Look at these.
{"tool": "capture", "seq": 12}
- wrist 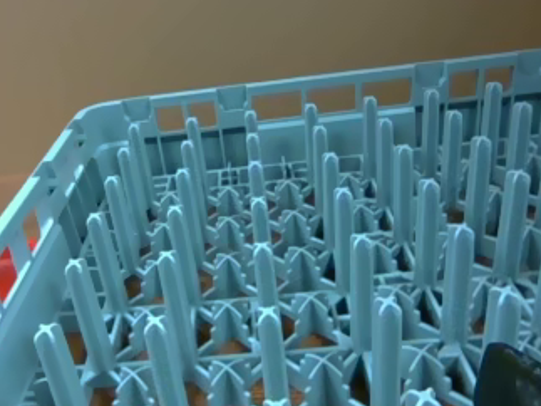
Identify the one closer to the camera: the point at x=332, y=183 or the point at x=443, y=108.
Measured from the camera, the closer of the point at x=332, y=183 and the point at x=443, y=108 is the point at x=332, y=183.

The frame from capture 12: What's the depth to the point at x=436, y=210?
The range from the camera to the point at x=436, y=210 is 374 millimeters.

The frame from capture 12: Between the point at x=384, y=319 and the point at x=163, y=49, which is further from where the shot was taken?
Comparing the point at x=384, y=319 and the point at x=163, y=49, the more distant object is the point at x=163, y=49.

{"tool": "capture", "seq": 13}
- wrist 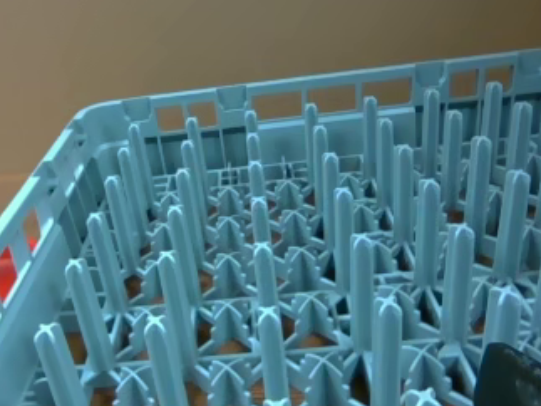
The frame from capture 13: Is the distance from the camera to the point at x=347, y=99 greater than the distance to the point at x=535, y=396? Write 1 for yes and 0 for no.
1

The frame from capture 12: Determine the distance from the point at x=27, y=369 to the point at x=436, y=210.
Measured point to point, the point at x=27, y=369 and the point at x=436, y=210 are 277 millimeters apart.

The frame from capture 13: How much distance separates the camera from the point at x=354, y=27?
The z-distance from the camera to the point at x=354, y=27 is 583 millimeters.

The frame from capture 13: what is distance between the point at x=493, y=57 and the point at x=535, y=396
Straight-line distance, the point at x=493, y=57 to the point at x=535, y=396: 486 millimeters.

